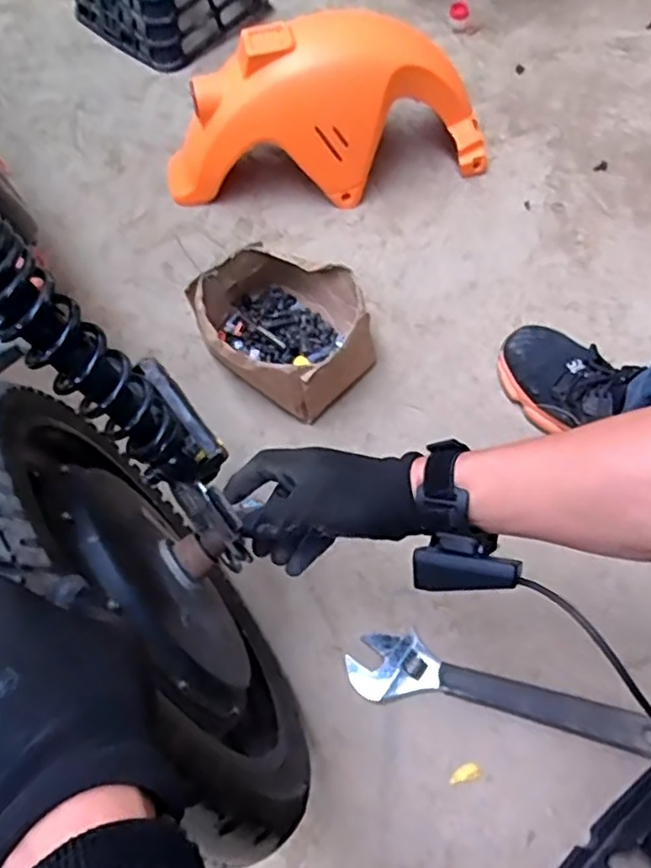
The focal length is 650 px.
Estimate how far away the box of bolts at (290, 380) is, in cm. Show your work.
Edges: (229, 256), (352, 385)
Real size: about 21.9 cm
Size in pixels = sqrt((352 - 229)^2 + (385 - 256)^2) = 178 px
Distance = focal length * real size / size in pixels = 650 * 21.9 / 178 = 80.0 cm
